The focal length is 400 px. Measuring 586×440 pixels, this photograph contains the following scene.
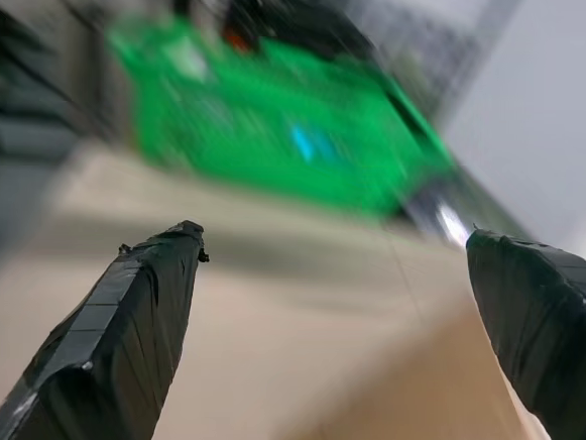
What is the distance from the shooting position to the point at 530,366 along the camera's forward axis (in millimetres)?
75

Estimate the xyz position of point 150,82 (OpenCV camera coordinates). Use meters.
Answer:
(-0.143, -0.139, 0.397)

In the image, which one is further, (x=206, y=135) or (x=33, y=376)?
(x=206, y=135)

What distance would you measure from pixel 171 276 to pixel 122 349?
2.3cm

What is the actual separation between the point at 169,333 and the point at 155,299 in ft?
0.041

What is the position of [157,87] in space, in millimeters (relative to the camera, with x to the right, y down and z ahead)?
(-138, -135, 401)

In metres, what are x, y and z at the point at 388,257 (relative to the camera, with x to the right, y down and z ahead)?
(0.109, 0.043, 0.454)

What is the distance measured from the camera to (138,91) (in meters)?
0.405

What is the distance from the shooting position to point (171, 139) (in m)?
0.441

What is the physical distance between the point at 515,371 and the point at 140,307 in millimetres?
73

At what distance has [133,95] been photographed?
40.9 cm

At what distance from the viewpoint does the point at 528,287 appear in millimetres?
75

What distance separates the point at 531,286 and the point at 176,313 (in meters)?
0.070

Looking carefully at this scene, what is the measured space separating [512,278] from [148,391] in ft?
0.240

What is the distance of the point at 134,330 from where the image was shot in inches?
2.47

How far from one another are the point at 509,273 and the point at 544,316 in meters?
0.013

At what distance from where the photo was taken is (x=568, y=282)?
0.216 ft

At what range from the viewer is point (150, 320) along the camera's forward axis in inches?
2.72

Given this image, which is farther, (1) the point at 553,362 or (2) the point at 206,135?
(2) the point at 206,135

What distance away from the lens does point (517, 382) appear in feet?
0.259
